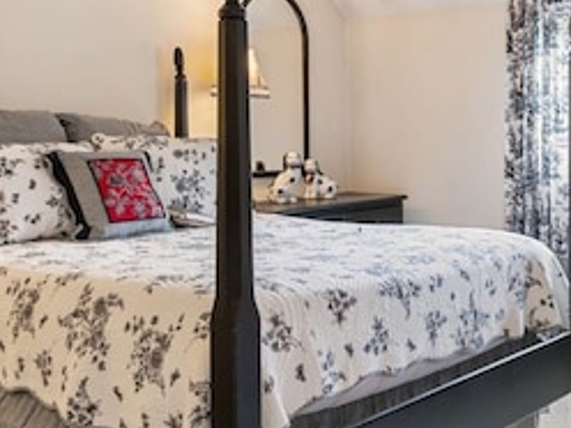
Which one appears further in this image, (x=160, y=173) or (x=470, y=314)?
(x=160, y=173)

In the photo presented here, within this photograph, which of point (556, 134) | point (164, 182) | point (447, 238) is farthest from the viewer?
point (556, 134)

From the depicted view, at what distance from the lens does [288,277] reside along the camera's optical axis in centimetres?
222

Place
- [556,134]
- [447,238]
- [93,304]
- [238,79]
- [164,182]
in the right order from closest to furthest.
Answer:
[238,79] < [93,304] < [447,238] < [164,182] < [556,134]

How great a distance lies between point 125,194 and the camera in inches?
123

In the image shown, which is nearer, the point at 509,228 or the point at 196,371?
the point at 196,371

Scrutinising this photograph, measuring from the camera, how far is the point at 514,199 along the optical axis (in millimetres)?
4413

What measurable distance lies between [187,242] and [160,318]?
88 centimetres

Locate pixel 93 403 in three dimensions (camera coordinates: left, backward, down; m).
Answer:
(0.43, -2.08, 0.42)

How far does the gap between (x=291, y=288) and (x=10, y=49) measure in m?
2.13

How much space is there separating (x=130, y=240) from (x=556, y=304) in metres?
1.38

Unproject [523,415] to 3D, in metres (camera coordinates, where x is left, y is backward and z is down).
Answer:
(-0.69, -2.60, 0.58)

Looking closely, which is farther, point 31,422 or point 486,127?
point 486,127

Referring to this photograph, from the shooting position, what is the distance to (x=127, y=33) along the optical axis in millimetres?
4091

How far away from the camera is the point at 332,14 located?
5117 millimetres

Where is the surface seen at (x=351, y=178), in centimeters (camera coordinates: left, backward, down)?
(-39, -526, -21)

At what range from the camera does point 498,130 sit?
4.59 meters

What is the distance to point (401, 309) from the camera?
7.51ft

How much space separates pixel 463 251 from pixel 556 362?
49 centimetres

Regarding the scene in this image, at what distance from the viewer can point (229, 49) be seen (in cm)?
176

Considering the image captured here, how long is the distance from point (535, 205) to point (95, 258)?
2479 millimetres

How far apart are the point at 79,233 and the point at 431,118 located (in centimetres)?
241

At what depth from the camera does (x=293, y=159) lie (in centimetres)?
450
